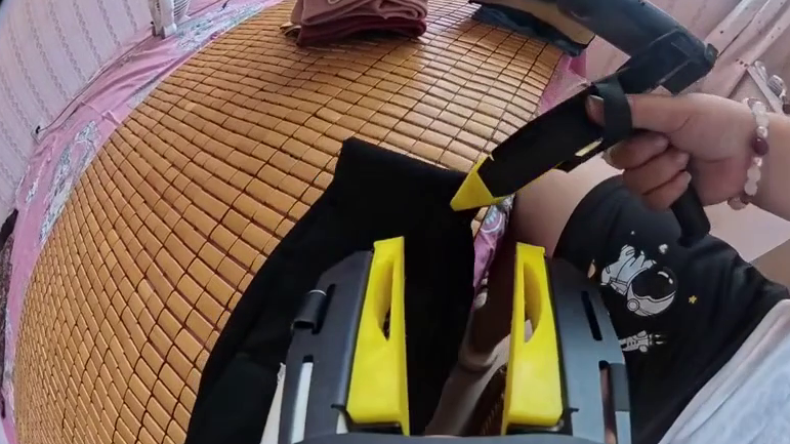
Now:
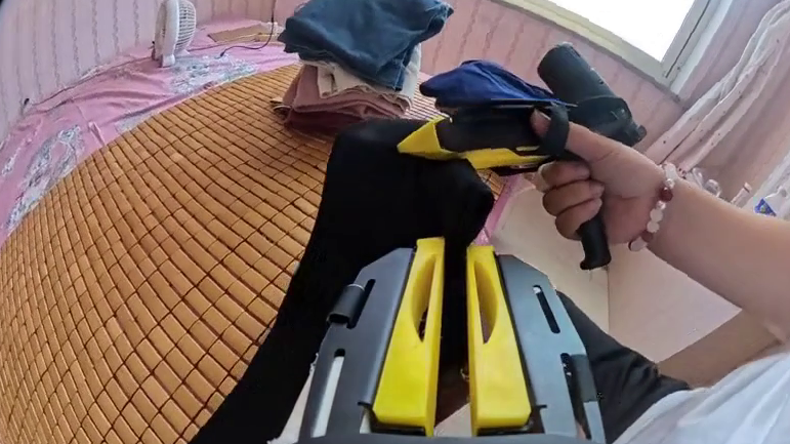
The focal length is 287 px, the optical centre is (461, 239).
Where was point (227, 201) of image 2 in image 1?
[246, 129]
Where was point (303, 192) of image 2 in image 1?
[326, 101]
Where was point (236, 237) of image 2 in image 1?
[257, 162]
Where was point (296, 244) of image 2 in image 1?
[322, 154]
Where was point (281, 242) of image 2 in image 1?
[306, 156]
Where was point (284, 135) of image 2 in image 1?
[299, 55]
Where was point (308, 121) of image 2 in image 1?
[322, 33]
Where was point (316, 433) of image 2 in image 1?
on the gripper
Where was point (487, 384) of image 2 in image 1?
moved
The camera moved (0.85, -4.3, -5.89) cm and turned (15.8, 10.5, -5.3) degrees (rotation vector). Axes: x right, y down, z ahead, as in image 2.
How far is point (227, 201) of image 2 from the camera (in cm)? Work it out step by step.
Same point in image 1: (246, 129)
Lens distortion: too large to triangulate
Depth by eye ≈ 37.2 cm
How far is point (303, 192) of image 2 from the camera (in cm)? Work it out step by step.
Same point in image 1: (326, 101)
Lens distortion: too large to triangulate
Depth by eye ≈ 43.6 cm
